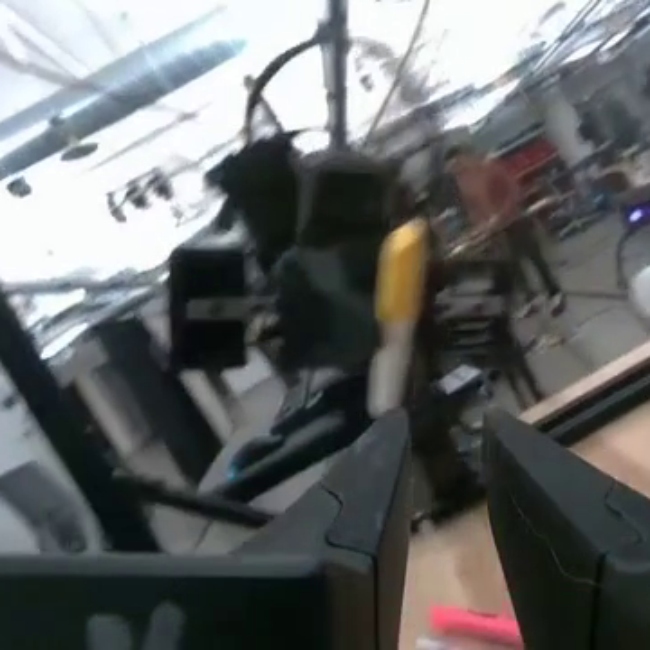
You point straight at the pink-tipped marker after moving 52 mm right and 340 mm down.
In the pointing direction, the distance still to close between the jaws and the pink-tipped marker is 268 mm.
